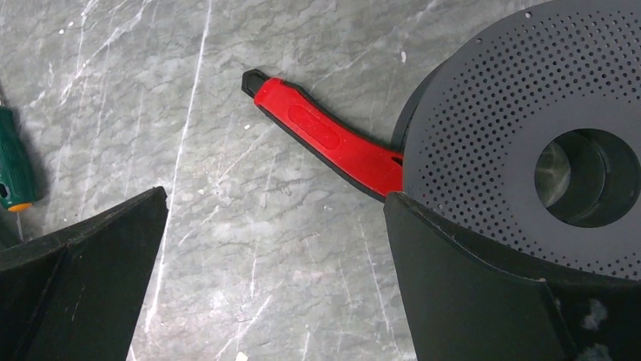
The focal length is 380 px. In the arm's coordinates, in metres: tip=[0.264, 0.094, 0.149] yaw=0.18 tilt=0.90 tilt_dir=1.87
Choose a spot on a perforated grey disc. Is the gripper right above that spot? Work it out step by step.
Perforated grey disc: pixel (545, 77)
Where the gripper would land: (310, 178)
Offset right in the image ≈ 0.137 m
Offset up in the image ≈ 0.059 m
Image right, in the arm's axes = (cos(yaw), sin(yaw)) = (cos(0.18), sin(0.18)) = (0.984, 0.179)
Image up, in the arm's axes = (-sin(yaw), cos(yaw)) = (-0.179, 0.984)
Move = offset right × image right + offset up × image up = 0.137 × (0.984, 0.179) + 0.059 × (-0.179, 0.984) = (0.124, 0.083) m
Goal = tip + move = (0.264, 0.094) + (0.124, 0.083) = (0.388, 0.177) m
Length of the move = √(0.124² + 0.083²) = 0.149 m
Lined up (within 0.02 m)? 0.149 ≥ 0.02, so no
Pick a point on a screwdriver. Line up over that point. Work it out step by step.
Screwdriver: pixel (9, 164)
Where the gripper would land: (310, 178)
Offset right in the image ≈ -0.237 m
Offset up in the image ≈ 0.011 m
Image right, in the arm's axes = (cos(yaw), sin(yaw)) = (cos(0.18), sin(0.18)) = (0.984, 0.179)
Image up, in the arm's axes = (-sin(yaw), cos(yaw)) = (-0.179, 0.984)
Move = offset right × image right + offset up × image up = -0.237 × (0.984, 0.179) + 0.011 × (-0.179, 0.984) = (-0.235, -0.032) m
Goal = tip + move = (0.264, 0.094) + (-0.235, -0.032) = (0.029, 0.062) m
Length of the move = √((-0.235)² + (-0.032)²) = 0.237 m
Lined up already (within 0.02 m)? 0.237 ≥ 0.02, so no
